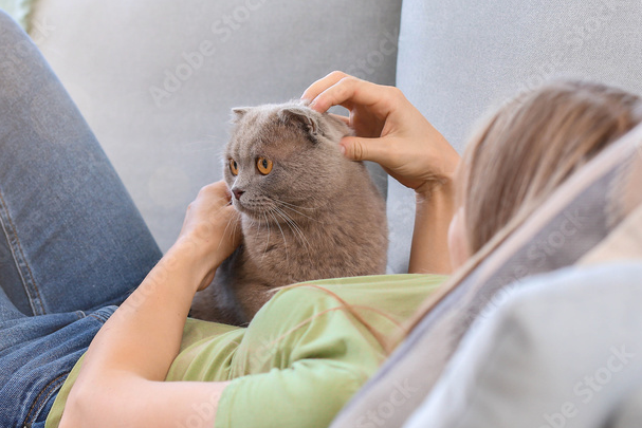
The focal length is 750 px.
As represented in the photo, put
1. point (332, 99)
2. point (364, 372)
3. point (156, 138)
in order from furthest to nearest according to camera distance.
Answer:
point (156, 138)
point (332, 99)
point (364, 372)

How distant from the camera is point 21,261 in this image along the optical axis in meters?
1.19

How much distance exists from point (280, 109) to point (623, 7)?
0.56 meters

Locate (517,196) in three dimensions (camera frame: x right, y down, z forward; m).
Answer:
(0.16, -0.01, 0.62)

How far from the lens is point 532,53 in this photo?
4.24ft

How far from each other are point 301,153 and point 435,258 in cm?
28

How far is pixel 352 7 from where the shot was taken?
61.7 inches

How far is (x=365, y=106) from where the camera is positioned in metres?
1.20

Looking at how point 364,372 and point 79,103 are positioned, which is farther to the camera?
point 79,103

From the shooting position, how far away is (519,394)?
0.39 m

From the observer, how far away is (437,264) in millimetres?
1225

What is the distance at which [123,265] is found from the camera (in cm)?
122

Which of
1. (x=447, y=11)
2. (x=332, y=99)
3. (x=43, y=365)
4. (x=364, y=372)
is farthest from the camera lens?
(x=447, y=11)

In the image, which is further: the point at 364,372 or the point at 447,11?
the point at 447,11

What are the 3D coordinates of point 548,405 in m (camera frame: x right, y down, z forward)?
(0.12, 0.10, 0.40)

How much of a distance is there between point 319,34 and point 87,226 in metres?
0.65

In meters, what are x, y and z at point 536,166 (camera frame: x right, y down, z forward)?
(0.17, -0.04, 0.61)

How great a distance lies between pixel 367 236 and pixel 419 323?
2.11 ft

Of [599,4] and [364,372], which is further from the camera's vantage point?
[599,4]

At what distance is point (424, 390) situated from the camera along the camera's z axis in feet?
1.66

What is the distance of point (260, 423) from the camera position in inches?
25.3

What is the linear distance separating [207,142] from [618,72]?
812 mm

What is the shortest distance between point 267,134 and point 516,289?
822 millimetres
